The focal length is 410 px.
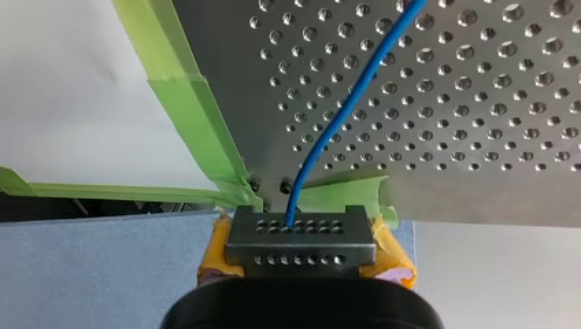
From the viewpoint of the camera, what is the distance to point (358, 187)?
1.050 ft

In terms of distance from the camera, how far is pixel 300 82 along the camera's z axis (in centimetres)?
25.9

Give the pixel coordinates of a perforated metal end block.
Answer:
[302,236]

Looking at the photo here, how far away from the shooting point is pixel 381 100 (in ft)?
0.840

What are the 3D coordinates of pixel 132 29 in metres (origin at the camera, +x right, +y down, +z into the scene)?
(-0.099, -0.091, 0.257)

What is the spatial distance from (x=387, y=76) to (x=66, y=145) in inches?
11.84

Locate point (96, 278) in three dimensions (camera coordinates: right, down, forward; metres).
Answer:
(-0.231, 0.121, 0.489)

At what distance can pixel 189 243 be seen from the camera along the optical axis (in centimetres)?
43.4

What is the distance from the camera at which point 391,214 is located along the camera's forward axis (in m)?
0.341

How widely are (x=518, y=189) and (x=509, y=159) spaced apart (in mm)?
33

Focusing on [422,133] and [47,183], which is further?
[47,183]

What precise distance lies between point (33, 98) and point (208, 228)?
19.0 centimetres

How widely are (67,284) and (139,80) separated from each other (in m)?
0.331

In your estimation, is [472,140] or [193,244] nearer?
[472,140]

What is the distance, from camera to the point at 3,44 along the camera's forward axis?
299 millimetres

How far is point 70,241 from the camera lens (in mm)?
455

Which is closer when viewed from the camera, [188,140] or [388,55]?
[388,55]

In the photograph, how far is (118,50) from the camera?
27.4 centimetres

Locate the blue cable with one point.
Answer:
[341,117]
